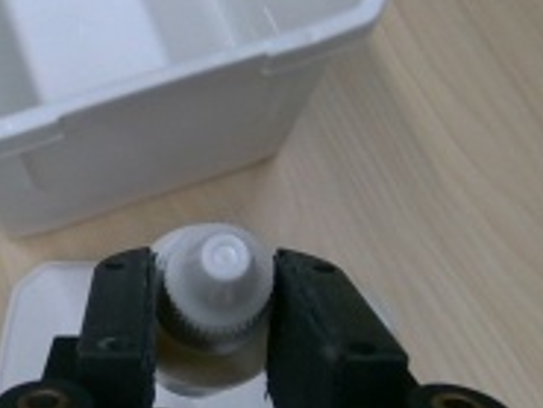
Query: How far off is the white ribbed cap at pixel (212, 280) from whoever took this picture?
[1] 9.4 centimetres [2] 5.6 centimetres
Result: [1]
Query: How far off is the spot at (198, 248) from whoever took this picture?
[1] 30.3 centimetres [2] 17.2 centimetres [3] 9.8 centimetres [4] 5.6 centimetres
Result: [3]
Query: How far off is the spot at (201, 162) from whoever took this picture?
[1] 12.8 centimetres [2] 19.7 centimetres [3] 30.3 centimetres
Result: [3]
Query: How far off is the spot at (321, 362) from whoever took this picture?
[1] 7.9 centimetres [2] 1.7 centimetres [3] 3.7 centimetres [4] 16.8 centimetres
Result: [1]
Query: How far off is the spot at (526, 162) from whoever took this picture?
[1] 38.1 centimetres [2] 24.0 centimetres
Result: [1]
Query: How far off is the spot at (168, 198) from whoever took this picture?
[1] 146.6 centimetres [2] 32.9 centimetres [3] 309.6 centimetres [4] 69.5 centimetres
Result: [2]
